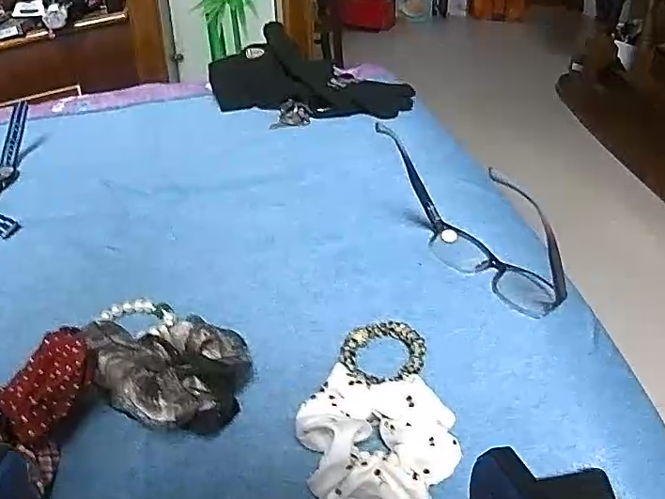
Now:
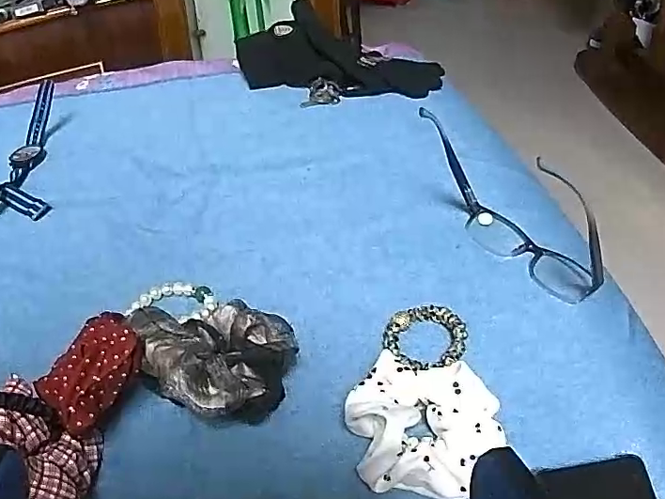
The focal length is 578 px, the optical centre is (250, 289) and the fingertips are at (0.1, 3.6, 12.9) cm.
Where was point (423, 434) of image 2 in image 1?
[376, 448]
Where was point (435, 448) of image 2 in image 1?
[387, 462]
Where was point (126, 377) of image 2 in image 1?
[78, 388]
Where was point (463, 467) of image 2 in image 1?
[416, 481]
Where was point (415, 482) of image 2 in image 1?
[366, 496]
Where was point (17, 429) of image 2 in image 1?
out of view
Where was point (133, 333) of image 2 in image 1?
[86, 345]
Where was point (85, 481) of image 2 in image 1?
[38, 491]
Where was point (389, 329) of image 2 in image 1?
[346, 345]
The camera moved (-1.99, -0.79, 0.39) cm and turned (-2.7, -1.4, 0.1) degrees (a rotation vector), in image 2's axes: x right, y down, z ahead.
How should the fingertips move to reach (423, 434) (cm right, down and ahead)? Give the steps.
Same point in image 1: (376, 448)
Lens distortion: too large to triangulate
Depth ≈ 29.8 cm
Right of the camera ≈ 9.5 cm
Down from the camera ≈ 7.9 cm
Offset = (right, down, depth) − fingertips = (9.5, 7.9, 29.8) − (0.1, 3.6, 12.9) = (9.4, 4.3, 16.9) cm
Between the fingers? no
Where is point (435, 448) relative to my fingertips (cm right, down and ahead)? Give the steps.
Same point in image 1: (387, 462)
Lens distortion: too large to triangulate
Depth ≈ 28.0 cm
Right of the camera ≈ 9.6 cm
Down from the camera ≈ 8.2 cm
Offset = (right, down, depth) − fingertips = (9.6, 8.2, 28.0) − (0.1, 3.6, 12.9) = (9.5, 4.6, 15.1) cm
Between the fingers? no
